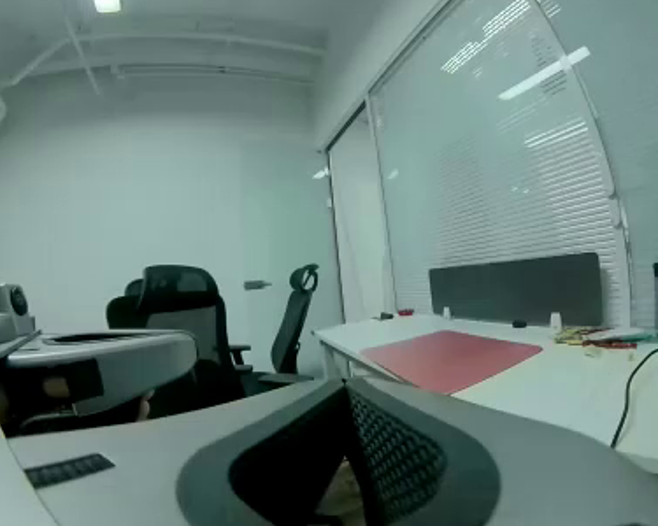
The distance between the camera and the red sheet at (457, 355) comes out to seventy-one centimetres.
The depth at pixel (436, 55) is one hundred fourteen centimetres.
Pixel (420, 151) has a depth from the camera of one hundred thirty-six centimetres.
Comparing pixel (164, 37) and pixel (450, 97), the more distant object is pixel (164, 37).
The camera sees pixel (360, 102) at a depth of one hundred eighty-eight centimetres.
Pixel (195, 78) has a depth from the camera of two hundred twenty-six centimetres.
